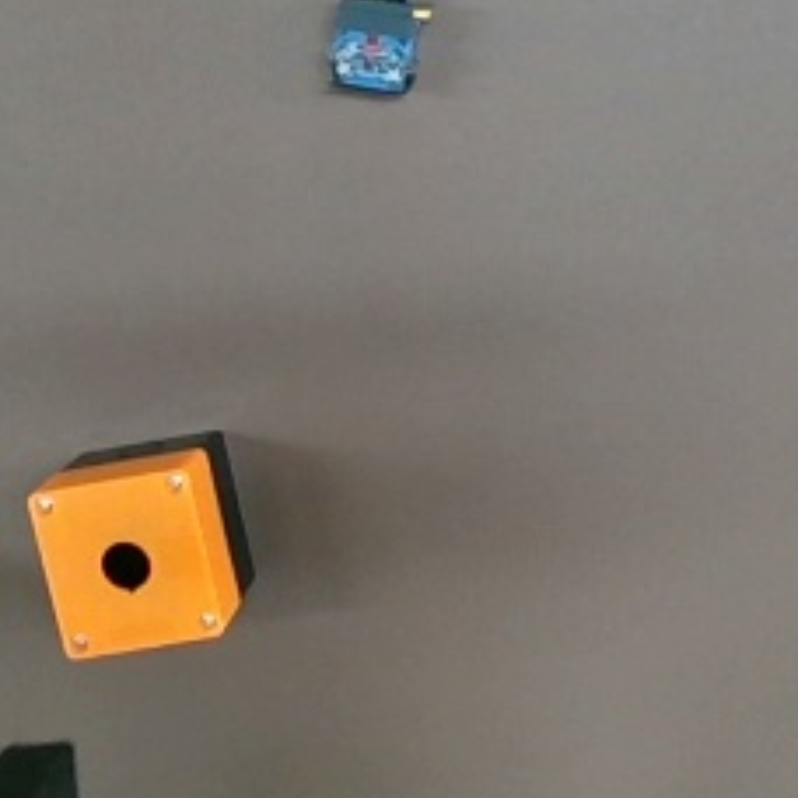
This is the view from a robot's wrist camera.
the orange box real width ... 8.4cm
